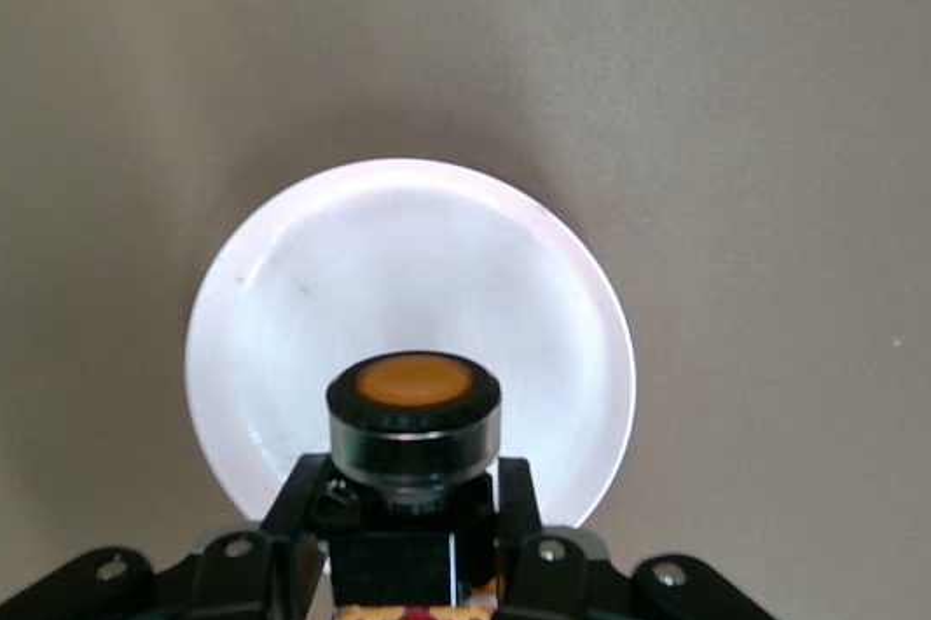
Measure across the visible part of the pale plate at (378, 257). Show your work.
Actual span ~ 18.0 cm
Opposite edges: (188, 335), (631, 345)
Apparent span = sqrt((631 - 188)**2 + (345 - 335)**2) = 443 px
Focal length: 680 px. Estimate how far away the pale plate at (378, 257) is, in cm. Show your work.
Distance = focal length * actual span / apparent span = 680 * 18.0 / 443 = 27.6 cm
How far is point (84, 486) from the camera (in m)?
0.311
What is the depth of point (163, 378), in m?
0.299
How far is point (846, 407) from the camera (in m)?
0.277
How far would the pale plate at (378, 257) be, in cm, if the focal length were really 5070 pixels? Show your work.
Distance = focal length * actual span / apparent span = 5070 * 18.0 / 443 = 206.0 cm
